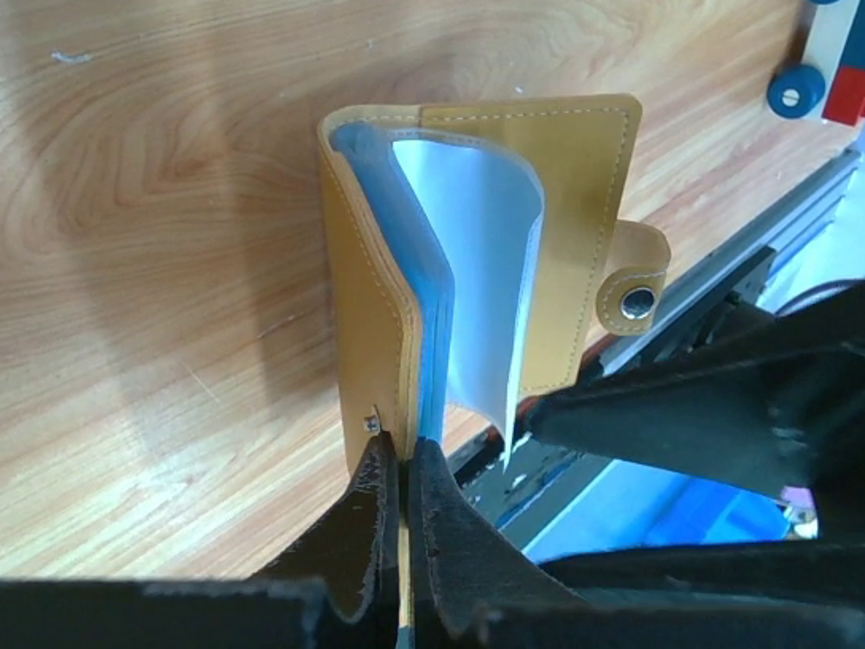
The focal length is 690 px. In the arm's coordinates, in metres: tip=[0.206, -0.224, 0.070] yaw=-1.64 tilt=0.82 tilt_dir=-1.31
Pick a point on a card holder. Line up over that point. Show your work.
Card holder: pixel (570, 134)
Where the gripper would land: (237, 328)
Error right in the image ≈ 0.077 m
Error up in the image ≈ 0.046 m
Image right, in the arm's axes = (cos(yaw), sin(yaw)) = (cos(-1.64), sin(-1.64)) = (-0.069, -0.998)
Image up, in the arm's axes = (-sin(yaw), cos(yaw)) = (0.998, -0.069)
Move = error right * image right + error up * image up = 0.077 * (-0.069, -0.998) + 0.046 * (0.998, -0.069) = (0.041, -0.080) m
New position = tip + move = (0.206, -0.224) + (0.041, -0.080) = (0.247, -0.304) m
Distance to move = sqrt(0.041^2 + (-0.080)^2) = 0.090 m
Lined up before the move (within 0.02 m)? 0.090 >= 0.02, so no
